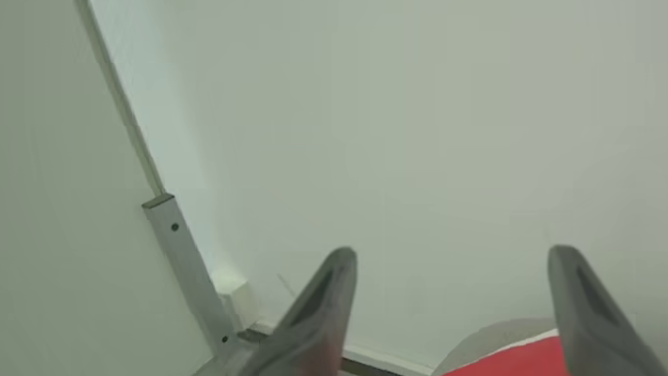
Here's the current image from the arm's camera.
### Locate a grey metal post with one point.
<191, 277>

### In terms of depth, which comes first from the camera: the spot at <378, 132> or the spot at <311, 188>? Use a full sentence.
Between the spot at <311, 188> and the spot at <378, 132>, the nearer to the camera turns out to be the spot at <378, 132>.

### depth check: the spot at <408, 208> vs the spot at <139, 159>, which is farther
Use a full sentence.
Given the spot at <408, 208> and the spot at <139, 159>, the farther one from the lens is the spot at <139, 159>.

